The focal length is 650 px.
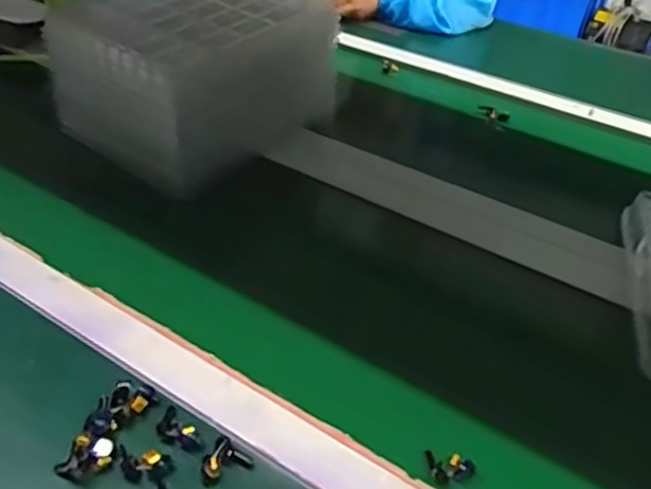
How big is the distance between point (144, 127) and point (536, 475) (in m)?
0.65

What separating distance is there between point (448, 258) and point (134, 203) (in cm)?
43.4

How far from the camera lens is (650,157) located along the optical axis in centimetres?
92.9

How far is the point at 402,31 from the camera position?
1198mm

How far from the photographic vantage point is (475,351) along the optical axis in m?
0.94

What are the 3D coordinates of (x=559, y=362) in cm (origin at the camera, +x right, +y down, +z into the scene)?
(31.4, 15.1, 92.0)

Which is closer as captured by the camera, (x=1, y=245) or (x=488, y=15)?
(x=1, y=245)

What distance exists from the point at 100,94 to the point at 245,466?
1.470 ft

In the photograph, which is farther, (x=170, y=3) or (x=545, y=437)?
(x=545, y=437)

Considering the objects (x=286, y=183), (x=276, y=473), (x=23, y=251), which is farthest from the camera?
(x=286, y=183)

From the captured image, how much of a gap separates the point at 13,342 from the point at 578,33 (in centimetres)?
246.5

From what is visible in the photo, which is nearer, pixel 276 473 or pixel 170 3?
pixel 276 473

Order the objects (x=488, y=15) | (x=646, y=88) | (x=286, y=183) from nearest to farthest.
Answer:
(x=286, y=183)
(x=488, y=15)
(x=646, y=88)

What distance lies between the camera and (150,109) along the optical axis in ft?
2.31

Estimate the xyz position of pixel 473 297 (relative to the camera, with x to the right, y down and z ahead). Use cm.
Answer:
(20.6, 6.8, 93.9)

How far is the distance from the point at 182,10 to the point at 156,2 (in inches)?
1.32

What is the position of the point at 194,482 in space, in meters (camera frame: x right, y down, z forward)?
(-0.095, 0.165, 0.500)

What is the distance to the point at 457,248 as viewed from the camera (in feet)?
3.05

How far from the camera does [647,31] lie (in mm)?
2427

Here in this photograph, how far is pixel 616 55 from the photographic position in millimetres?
1475

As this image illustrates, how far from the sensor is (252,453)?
51.4 centimetres

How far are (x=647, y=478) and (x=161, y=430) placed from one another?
2.092 ft

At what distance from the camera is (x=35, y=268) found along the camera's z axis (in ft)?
2.09
